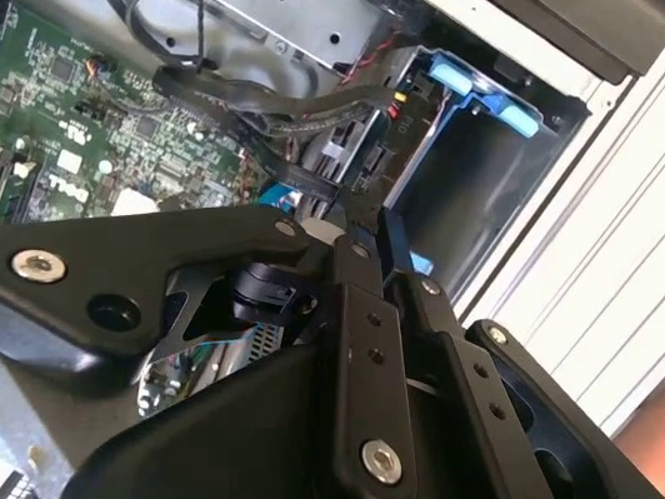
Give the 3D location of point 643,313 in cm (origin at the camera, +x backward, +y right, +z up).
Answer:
(-40.2, 26.0, -5.3)

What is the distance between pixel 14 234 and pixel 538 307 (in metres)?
0.391

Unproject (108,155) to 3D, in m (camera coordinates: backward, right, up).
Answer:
(-0.326, -0.146, 0.061)

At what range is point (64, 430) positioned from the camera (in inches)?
2.50

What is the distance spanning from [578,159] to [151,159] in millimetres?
257

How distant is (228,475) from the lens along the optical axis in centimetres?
6.1

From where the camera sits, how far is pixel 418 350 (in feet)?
0.348

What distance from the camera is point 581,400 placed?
434mm

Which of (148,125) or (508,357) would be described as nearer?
(508,357)

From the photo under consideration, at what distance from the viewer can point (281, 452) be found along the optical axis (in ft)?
0.223

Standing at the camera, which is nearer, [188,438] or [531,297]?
[188,438]

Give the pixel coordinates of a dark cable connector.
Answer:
[380, 154]

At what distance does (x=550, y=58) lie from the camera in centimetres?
17.0

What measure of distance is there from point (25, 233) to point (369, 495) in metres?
0.062

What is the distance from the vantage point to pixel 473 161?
0.268 m

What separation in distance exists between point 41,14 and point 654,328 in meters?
0.508

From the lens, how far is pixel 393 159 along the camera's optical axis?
0.659ft

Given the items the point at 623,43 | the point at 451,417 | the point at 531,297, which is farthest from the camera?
the point at 531,297
